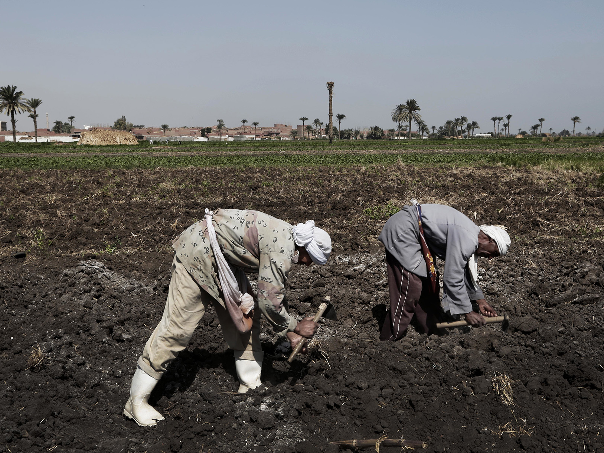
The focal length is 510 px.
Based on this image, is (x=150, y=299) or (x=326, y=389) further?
(x=150, y=299)

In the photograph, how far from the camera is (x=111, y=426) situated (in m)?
3.50

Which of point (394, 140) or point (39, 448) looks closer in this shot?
point (39, 448)

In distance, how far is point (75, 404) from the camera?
370 centimetres

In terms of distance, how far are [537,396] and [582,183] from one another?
9236 mm

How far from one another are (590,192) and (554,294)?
628cm

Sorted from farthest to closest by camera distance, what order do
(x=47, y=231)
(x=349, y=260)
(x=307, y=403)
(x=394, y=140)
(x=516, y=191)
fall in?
(x=394, y=140), (x=516, y=191), (x=47, y=231), (x=349, y=260), (x=307, y=403)

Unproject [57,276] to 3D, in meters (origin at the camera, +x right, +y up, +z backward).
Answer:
(-2.76, -0.56, -5.84)

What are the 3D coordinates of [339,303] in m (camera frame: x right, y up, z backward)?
(0.40, -0.80, -5.27)

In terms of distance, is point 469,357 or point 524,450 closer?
point 524,450

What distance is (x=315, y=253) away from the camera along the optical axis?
303cm

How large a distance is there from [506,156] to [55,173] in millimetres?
15791

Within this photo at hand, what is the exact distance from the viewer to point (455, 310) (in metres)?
3.71

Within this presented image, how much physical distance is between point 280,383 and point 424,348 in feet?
4.20

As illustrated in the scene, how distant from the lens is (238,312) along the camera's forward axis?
3.32 m

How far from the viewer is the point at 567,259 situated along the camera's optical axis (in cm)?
614

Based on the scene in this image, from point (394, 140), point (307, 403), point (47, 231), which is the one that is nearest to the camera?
point (307, 403)

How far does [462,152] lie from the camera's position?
88.3ft

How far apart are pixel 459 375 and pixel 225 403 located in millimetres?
1827

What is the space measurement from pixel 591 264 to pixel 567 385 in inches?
111

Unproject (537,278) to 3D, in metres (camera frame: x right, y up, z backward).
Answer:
(2.70, -0.60, -5.71)

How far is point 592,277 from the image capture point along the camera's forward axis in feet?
18.0

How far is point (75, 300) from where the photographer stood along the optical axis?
17.1ft
